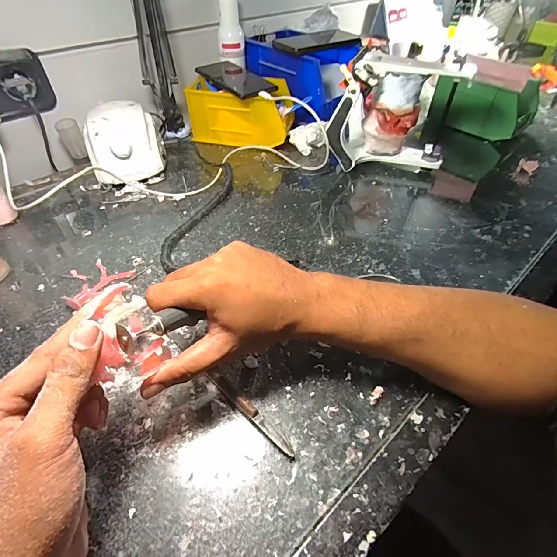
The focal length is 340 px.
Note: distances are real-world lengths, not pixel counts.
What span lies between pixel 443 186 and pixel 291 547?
0.732m

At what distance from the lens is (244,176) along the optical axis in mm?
547

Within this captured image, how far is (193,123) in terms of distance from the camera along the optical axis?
0.603 metres

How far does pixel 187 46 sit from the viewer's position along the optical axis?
2.038ft

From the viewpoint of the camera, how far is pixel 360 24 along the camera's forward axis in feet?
2.938

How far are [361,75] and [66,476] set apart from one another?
51.3cm

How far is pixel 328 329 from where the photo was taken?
0.884 ft

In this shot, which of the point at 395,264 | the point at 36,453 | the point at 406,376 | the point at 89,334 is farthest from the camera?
the point at 395,264

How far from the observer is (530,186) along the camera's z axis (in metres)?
0.543

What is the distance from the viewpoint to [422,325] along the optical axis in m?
0.265

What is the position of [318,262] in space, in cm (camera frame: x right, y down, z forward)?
(4.8, -2.0, 41.4)

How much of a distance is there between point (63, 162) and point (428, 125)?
69.7 centimetres

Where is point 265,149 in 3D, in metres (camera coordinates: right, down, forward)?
(-0.022, -0.223, 0.594)

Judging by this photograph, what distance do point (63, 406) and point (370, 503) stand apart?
211 millimetres

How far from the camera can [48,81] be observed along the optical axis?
50.9 centimetres

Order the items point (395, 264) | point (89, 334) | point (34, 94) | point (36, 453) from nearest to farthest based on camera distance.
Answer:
point (36, 453) → point (89, 334) → point (395, 264) → point (34, 94)

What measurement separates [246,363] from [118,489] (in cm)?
13.2

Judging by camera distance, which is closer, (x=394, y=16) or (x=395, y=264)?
(x=395, y=264)

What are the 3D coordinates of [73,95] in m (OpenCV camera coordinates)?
(-0.318, -0.284, 0.533)

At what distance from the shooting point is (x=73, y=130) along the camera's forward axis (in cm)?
52.0

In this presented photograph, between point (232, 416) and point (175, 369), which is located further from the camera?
point (232, 416)

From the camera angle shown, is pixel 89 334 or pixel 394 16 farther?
pixel 394 16

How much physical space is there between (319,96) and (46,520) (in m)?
0.657
